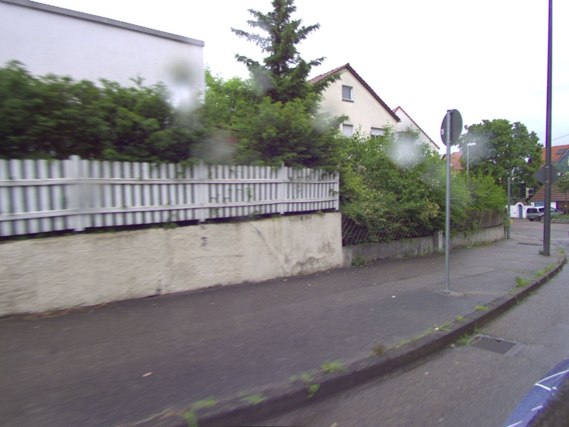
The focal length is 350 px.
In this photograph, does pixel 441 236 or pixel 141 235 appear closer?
pixel 141 235

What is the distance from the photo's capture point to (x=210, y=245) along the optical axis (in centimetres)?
575

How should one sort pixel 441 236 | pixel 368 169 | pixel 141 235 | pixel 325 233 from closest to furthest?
1. pixel 141 235
2. pixel 325 233
3. pixel 368 169
4. pixel 441 236

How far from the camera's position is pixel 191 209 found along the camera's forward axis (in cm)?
553

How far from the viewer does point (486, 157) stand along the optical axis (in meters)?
61.2

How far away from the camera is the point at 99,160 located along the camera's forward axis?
457 centimetres

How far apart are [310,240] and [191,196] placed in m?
2.90

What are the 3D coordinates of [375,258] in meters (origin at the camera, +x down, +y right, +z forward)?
(1.11, 2.32, 9.24)

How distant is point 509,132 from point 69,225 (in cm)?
6785

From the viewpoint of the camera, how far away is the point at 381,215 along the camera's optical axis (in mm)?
9492

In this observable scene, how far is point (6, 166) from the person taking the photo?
3916 millimetres

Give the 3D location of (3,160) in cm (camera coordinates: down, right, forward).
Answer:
(-59, -326, 389)

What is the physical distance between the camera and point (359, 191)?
9.28 meters

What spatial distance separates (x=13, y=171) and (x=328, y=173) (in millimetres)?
5616

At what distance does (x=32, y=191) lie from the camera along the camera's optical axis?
408 cm

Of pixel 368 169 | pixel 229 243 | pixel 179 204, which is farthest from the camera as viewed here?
pixel 368 169

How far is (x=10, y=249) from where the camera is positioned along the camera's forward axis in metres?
3.91

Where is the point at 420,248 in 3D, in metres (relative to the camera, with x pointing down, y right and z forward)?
(1.03, 4.18, 11.17)

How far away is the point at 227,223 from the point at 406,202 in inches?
245

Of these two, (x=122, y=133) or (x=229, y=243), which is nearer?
(x=122, y=133)

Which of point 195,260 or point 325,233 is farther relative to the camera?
point 325,233

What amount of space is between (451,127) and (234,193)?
379cm

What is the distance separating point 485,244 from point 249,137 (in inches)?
496
